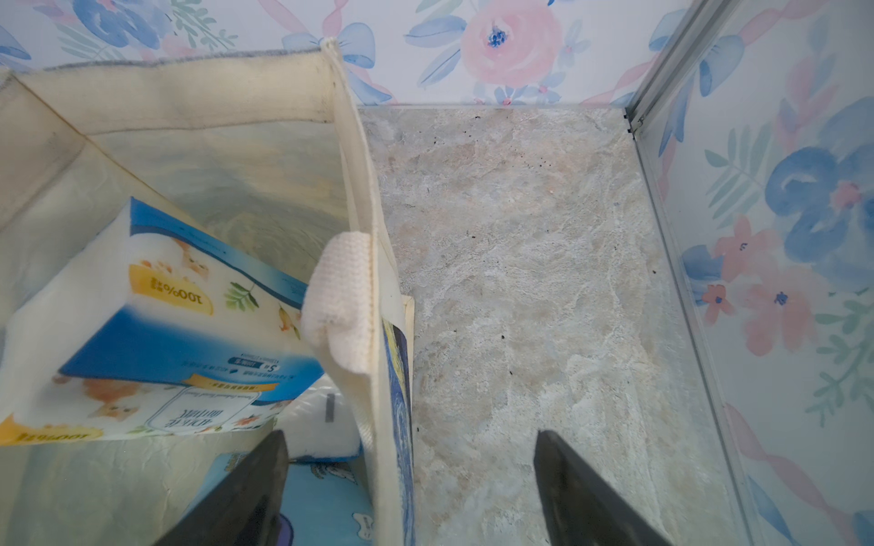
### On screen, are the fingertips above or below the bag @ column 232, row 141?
In the picture, the fingertips are below the bag @ column 232, row 141.

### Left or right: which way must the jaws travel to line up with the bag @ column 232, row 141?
Left, judging by the image.

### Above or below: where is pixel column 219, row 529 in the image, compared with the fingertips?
In the image, pixel column 219, row 529 is below the fingertips.

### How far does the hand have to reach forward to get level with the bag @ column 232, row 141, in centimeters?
Looks like 11.0 centimeters.

